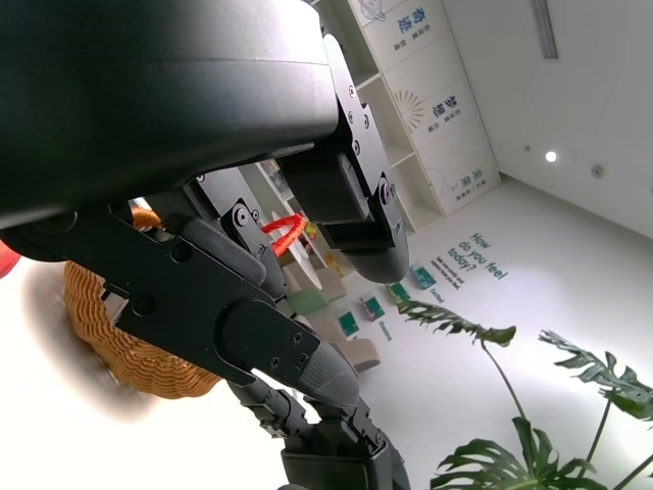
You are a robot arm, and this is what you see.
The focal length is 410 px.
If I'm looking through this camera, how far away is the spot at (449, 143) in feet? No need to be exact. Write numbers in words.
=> thirteen feet
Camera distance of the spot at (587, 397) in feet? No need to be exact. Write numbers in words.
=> seven feet
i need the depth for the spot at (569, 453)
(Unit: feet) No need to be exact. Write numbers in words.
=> seven feet
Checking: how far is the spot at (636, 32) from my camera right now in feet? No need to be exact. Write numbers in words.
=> seven feet
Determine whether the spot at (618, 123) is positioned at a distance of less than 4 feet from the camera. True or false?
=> false
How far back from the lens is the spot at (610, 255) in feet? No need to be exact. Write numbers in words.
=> nine feet
